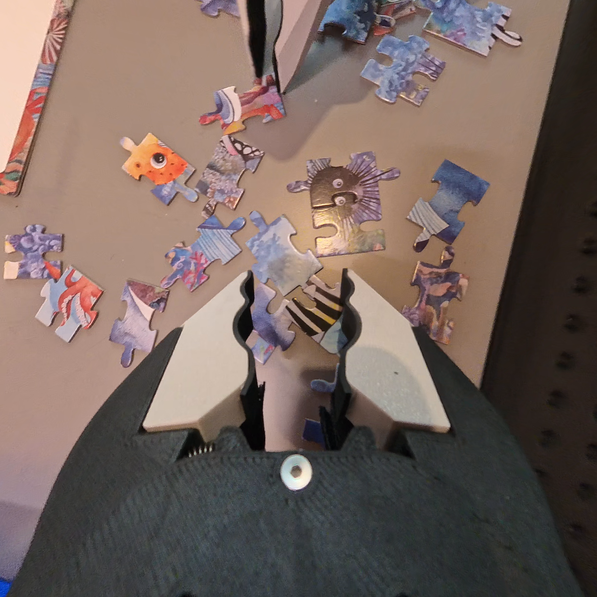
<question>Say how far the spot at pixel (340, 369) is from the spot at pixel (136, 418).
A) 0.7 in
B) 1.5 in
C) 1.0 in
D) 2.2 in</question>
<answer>D</answer>
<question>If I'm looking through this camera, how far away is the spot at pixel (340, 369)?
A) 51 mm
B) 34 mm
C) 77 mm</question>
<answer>C</answer>
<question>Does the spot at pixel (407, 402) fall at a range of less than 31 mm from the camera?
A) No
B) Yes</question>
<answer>A</answer>
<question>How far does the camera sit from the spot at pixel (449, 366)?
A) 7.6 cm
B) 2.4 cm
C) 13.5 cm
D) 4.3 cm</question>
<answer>A</answer>
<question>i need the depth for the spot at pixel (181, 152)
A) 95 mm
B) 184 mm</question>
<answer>B</answer>
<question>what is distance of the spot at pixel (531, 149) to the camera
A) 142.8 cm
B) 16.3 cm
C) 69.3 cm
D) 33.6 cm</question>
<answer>B</answer>
